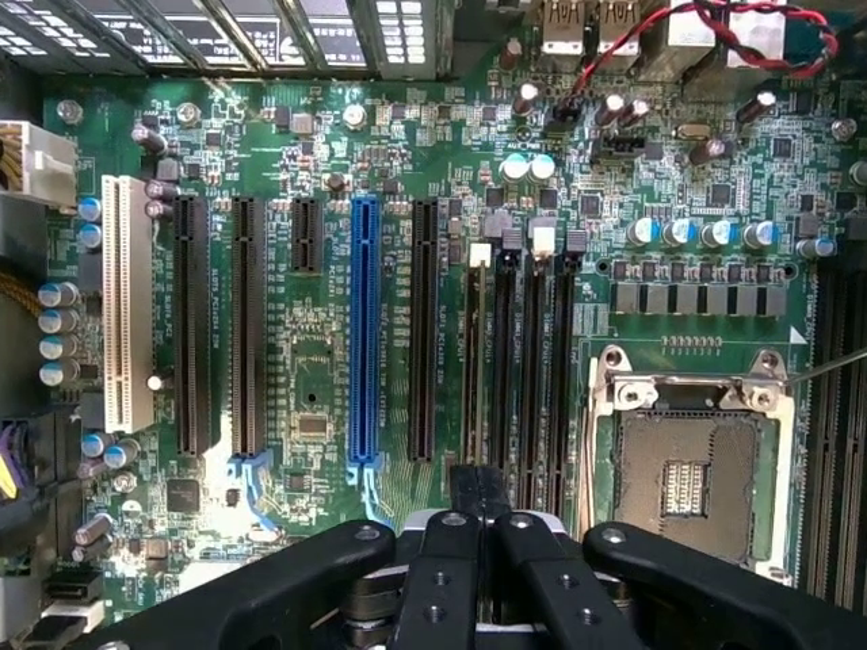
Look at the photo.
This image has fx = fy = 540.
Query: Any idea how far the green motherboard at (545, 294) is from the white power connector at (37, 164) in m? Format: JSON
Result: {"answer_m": 0.169}
